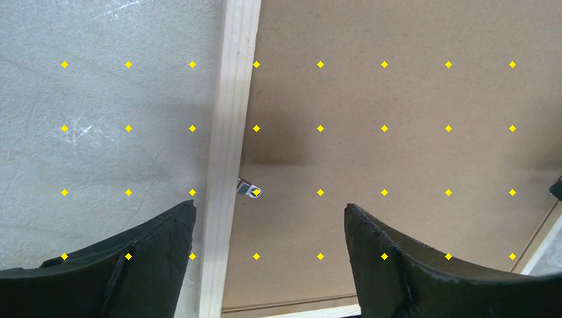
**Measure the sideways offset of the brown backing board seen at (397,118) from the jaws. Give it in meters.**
It's 0.082 meters to the right.

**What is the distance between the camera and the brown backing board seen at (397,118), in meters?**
The camera is 0.187 meters from the brown backing board seen at (397,118).

